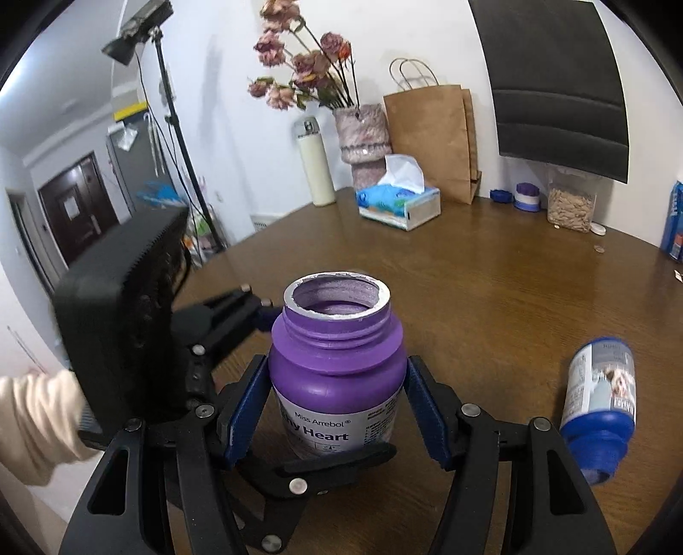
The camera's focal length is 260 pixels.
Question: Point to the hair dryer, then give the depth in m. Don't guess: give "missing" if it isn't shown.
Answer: missing

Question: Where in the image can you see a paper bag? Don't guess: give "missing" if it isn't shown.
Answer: (431, 137)

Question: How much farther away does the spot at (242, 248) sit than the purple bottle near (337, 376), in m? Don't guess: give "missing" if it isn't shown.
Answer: From the viewpoint, the spot at (242, 248) is farther than the purple bottle near (337, 376) by approximately 0.447 m.

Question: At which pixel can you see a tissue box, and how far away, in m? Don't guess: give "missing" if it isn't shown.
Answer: (397, 205), 0.415 m

